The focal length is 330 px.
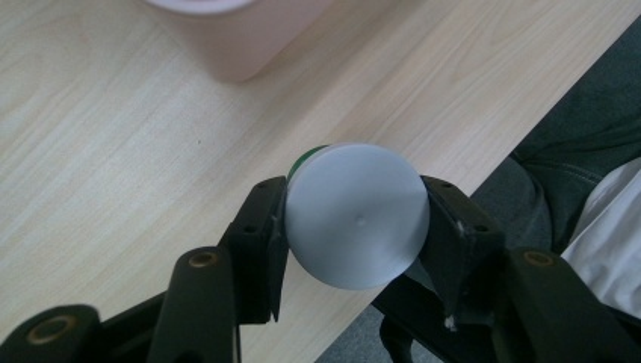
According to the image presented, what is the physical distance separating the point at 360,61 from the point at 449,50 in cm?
6.5

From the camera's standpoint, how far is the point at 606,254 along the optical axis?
0.30 metres

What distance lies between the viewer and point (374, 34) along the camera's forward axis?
0.21 metres

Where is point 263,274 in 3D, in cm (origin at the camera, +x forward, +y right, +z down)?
(7.4, -1.3, 2.1)

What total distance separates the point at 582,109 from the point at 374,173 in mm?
366

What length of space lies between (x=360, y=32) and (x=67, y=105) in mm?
178

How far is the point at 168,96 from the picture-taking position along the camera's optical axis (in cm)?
19.2

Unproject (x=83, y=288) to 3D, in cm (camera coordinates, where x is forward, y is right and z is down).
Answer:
(19.7, -14.3, 6.4)

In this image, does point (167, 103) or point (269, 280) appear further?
point (167, 103)

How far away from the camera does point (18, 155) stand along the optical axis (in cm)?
18.1

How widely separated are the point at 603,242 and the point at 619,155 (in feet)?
0.33

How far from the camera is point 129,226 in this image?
0.648 ft

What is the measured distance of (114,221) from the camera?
0.20m

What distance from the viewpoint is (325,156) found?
0.09m

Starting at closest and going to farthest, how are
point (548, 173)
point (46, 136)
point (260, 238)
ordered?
point (260, 238) < point (46, 136) < point (548, 173)

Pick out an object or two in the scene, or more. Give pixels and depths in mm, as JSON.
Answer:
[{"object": "white lid", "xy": [357, 217], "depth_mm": 89}]

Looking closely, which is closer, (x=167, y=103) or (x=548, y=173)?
(x=167, y=103)

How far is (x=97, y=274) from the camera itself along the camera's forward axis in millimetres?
197
